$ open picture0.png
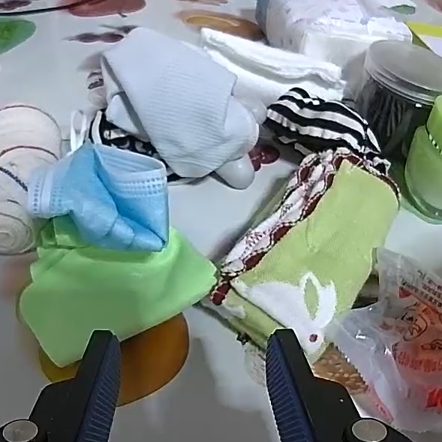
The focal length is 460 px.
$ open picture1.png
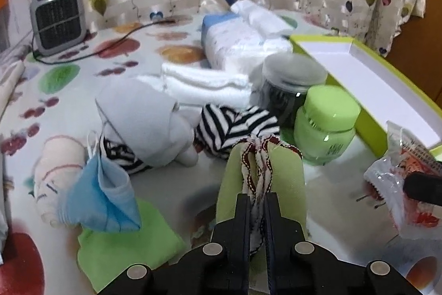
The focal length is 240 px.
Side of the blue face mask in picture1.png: left.
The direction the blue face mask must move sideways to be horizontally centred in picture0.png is right.
